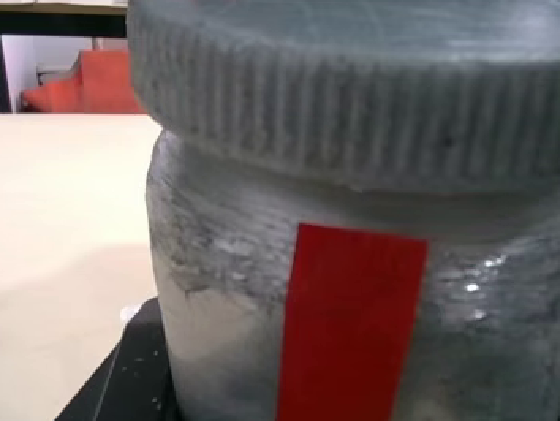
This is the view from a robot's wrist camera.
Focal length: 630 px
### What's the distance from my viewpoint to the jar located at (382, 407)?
Approx. 55 mm.

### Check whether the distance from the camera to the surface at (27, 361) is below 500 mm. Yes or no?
Yes.

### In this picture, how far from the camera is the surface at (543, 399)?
Approx. 58 mm.

